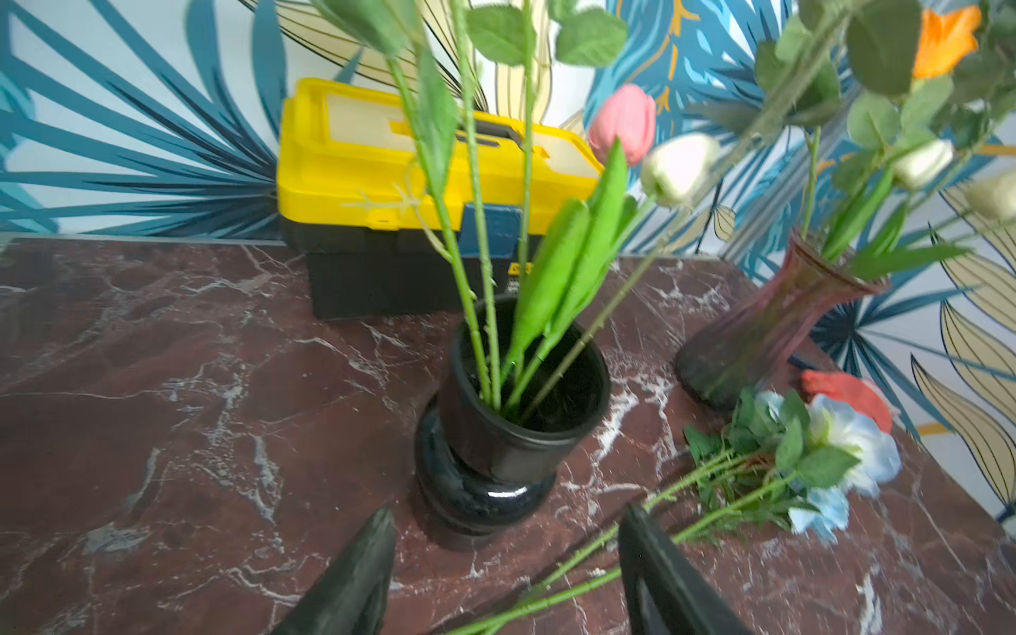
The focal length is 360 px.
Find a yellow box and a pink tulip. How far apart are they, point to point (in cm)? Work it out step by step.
Yellow box: at (347, 166), depth ≈ 27.7 cm
Pink tulip: at (626, 117), depth ≈ 20.9 cm
Difference in the image plane ≈ 19.5 cm
Depth difference = 27.7 − 20.9 = 6.8 cm
Straight-line distance = √(difference in the image plane² + depth difference²) = √(19.5² + 6.8²) = 20.7 cm
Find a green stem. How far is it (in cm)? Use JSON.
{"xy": [791, 91], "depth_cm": 16.7}
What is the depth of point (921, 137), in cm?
33.6
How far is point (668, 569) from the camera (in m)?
0.070
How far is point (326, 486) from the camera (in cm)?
28.6
